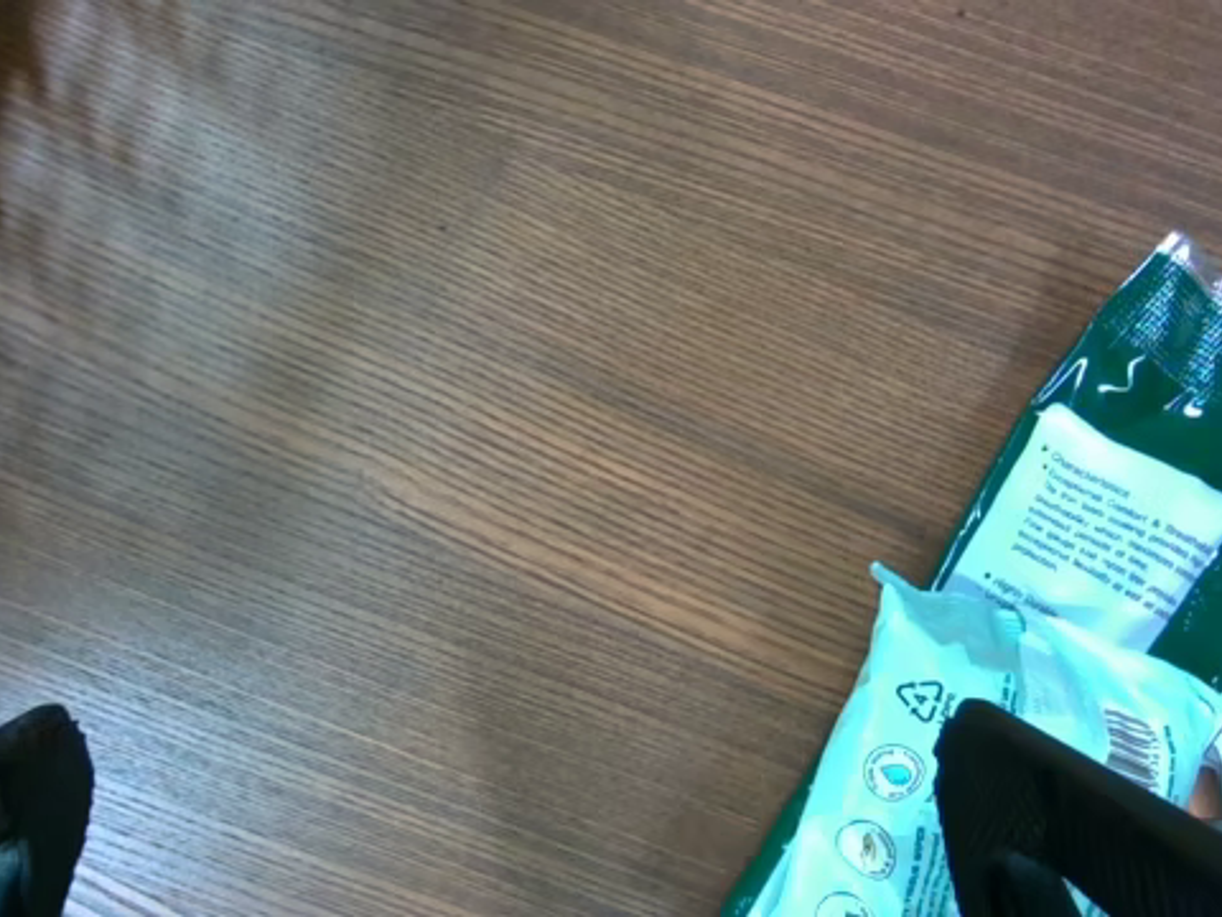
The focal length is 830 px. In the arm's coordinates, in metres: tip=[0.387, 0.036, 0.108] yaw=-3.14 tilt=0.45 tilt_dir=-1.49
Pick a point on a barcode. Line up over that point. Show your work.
Barcode: pixel (1136, 750)
Spot straight below the gripper: (532, 589)
Gap right in the picture ≈ 0.135 m
Gap up in the picture ≈ -0.029 m
Picture right, in the arm's axes = (cos(yaw), sin(yaw)) = (cos(-3.14), sin(-3.14)) = (-1.000, -0.002)
Picture up, in the arm's axes = (-sin(yaw), cos(yaw)) = (0.002, -1.000)
Move = gap right × picture right + gap up × picture up = 0.135 × (-1.000, -0.002) + (-0.029) × (0.002, -1.000) = (-0.135, 0.029) m
Target = tip + move = (0.387, 0.036) + (-0.135, 0.029) = (0.252, 0.065) m
Length of the move = √((-0.135)² + 0.029²) = 0.138 m
Already lined up (within 0.02 m)? 0.138 ≥ 0.02, so no
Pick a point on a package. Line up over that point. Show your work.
Package: pixel (961, 648)
Spot straight below the gripper: (532, 589)
Gap right in the picture ≈ 0.095 m
Gap up in the picture ≈ -0.006 m
Picture right, in the arm's axes = (cos(yaw), sin(yaw)) = (cos(-3.14), sin(-3.14)) = (-1.000, -0.002)
Picture up, in the arm's axes = (-sin(yaw), cos(yaw)) = (0.002, -1.000)
Move = gap right × picture right + gap up × picture up = 0.095 × (-1.000, -0.002) + (-0.006) × (0.002, -1.000) = (-0.095, 0.006) m
Target = tip + move = (0.387, 0.036) + (-0.095, 0.006) = (0.292, 0.042) m
Length of the move = √((-0.095)² + 0.006²) = 0.095 m
Already lined up (within 0.02 m)? 0.095 ≥ 0.02, so no
